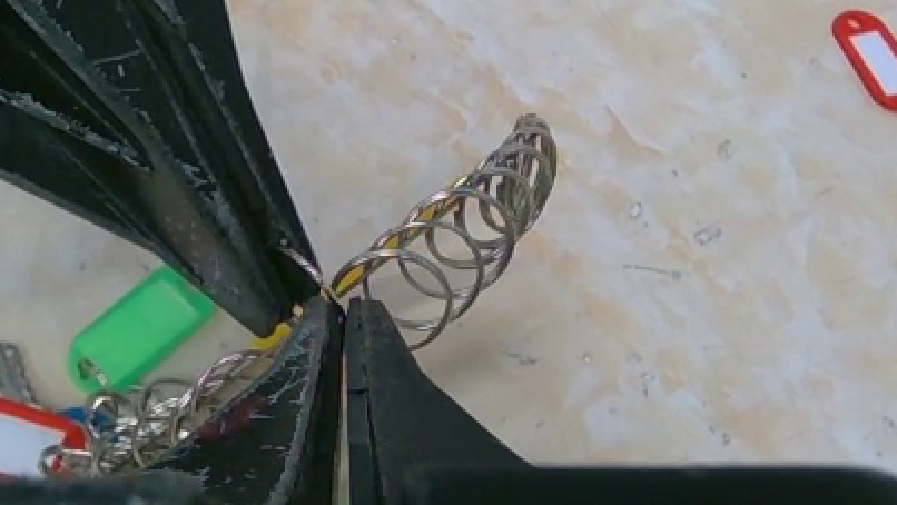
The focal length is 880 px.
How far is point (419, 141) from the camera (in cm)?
29.5
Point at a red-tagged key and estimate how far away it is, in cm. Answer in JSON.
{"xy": [866, 38], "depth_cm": 34.2}
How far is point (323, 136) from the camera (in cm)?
29.1
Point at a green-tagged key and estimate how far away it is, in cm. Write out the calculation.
Location: (134, 337)
Edge pixels: (111, 307), (159, 360)
Apparent size = √((159 − 111)² + (360 − 307)²) = 72 px
True size ≈ 2.0 cm
Distance from the camera = focal length × true size ÷ apparent size = 880 × 2.0 ÷ 72 = 24.4 cm
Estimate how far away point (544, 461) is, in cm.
24.8
